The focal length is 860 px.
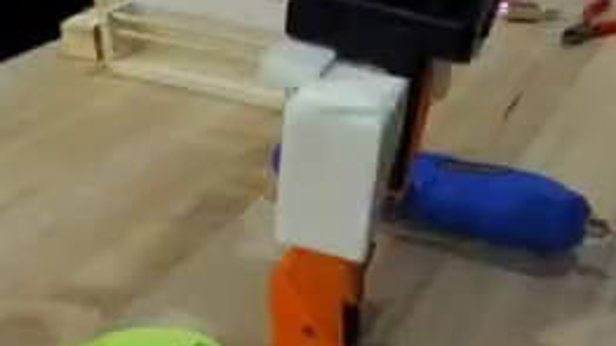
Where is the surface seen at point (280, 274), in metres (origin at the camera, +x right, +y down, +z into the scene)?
(-0.012, 0.047, 0.402)

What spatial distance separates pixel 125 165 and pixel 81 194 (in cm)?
4.5

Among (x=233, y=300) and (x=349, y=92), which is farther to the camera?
(x=233, y=300)

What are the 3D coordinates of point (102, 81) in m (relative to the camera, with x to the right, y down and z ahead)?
(-0.167, -0.074, 0.749)

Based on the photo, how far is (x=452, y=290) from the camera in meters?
0.47

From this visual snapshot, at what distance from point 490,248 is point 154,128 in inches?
11.26

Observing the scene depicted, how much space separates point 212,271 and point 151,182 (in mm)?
119

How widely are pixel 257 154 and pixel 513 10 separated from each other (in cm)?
39.7

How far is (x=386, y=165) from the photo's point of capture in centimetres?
30.4

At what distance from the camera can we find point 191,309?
1.530ft

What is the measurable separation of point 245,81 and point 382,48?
42.3 cm

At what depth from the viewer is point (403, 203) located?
0.52 meters

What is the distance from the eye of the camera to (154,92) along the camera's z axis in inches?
28.65

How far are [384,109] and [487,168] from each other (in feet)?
0.79

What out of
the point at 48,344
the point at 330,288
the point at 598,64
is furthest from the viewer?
the point at 598,64

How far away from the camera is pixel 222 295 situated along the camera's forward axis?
0.48 meters

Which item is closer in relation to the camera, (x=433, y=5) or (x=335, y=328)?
(x=433, y=5)

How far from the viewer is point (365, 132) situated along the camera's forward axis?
281 millimetres

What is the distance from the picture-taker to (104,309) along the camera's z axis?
47.0cm

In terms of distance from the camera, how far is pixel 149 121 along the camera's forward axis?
0.68 metres

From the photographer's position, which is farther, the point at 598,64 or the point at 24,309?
the point at 598,64

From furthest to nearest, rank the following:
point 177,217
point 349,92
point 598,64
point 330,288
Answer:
1. point 598,64
2. point 177,217
3. point 330,288
4. point 349,92

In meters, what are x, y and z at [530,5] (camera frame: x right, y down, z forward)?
(0.236, -0.177, 0.903)
